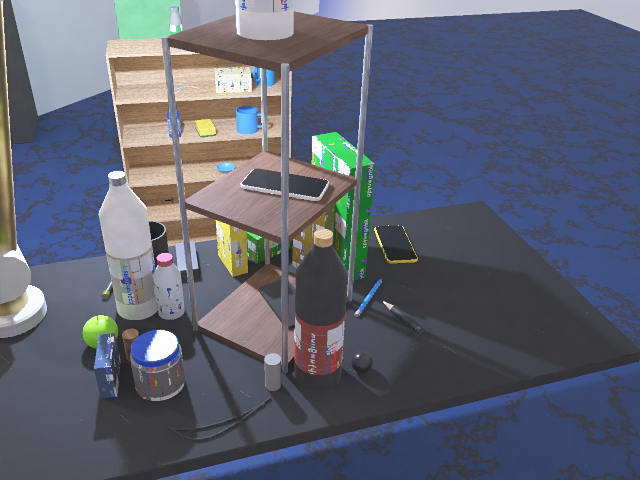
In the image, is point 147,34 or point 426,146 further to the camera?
point 426,146

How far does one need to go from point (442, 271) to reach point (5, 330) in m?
0.931

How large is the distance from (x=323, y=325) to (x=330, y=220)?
0.351 metres

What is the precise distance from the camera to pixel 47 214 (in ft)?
9.148

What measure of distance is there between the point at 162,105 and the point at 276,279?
128.4cm

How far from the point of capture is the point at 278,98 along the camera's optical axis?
247.8 cm

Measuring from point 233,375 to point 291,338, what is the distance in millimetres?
138

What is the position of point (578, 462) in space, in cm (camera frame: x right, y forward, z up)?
(74.0, 177.1, -63.7)

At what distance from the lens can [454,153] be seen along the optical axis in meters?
3.453

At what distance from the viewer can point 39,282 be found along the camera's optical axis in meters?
1.358

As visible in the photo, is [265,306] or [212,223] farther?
[212,223]

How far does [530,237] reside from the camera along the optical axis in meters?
2.755

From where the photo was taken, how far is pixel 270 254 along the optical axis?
4.782ft

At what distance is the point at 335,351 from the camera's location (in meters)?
1.082

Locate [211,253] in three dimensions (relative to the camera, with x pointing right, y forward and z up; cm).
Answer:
(-25.8, 147.0, -3.2)

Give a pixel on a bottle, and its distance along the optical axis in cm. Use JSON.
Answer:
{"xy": [168, 288], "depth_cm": 122.6}

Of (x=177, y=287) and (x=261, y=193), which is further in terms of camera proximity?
(x=177, y=287)

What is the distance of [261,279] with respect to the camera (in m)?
1.371
